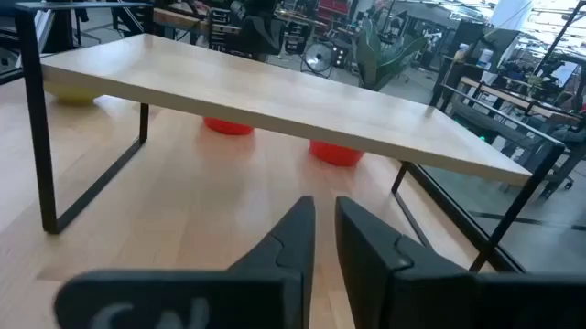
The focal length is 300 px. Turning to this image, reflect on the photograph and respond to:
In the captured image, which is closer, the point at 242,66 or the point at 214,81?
the point at 214,81

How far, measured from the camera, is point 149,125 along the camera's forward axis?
1.583ft

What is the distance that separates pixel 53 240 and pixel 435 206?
526mm

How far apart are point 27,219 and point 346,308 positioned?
0.979 ft

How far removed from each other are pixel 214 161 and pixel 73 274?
23.9 cm

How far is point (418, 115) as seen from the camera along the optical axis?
37.8 cm

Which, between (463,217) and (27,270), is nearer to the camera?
(27,270)

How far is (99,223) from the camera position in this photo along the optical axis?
280mm

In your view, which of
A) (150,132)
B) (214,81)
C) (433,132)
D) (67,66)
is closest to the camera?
(67,66)

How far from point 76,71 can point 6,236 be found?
0.510ft

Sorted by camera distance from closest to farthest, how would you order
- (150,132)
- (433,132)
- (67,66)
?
(67,66) < (433,132) < (150,132)

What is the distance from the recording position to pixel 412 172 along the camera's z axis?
1.972ft

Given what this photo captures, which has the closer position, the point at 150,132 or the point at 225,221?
the point at 225,221

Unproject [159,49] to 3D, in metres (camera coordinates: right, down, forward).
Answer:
(-0.142, -0.123, 0.315)

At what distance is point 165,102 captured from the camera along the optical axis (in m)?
0.213

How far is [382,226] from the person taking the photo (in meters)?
0.078

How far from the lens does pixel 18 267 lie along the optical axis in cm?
21.9

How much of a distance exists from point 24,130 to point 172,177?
0.663ft

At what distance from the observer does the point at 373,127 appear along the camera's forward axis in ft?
0.890

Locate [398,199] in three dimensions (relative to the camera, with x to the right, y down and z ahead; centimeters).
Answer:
(17.9, 5.9, 49.5)

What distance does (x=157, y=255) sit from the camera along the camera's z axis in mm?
265

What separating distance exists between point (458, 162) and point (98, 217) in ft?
1.113

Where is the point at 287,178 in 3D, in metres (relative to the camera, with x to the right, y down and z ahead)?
(-0.007, 0.022, 0.455)
